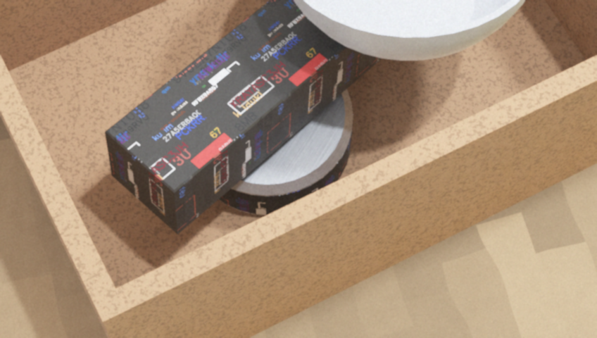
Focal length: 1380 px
**Between the spot at pixel (465, 163) and the spot at pixel (389, 146), how much farther out is the latter (cm)?**
Approx. 10.6 cm

**Camera distance of the spot at pixel (244, 170) (cm)?**
Approx. 65.6 cm

**distance camera the spot at pixel (538, 120)
I need it in cm.**
Approx. 61.1 cm

**For this image, determine the depth of the spot at pixel (91, 10). I need it in cm.**
Approx. 72.5 cm

**Compute the depth of the spot at pixel (314, 123) in camera coordinates. I need it in cm.**
Approx. 68.5 cm

**I want to know how far the spot at pixel (14, 58) is from the camera. I need it in cm.**
Approx. 72.9 cm

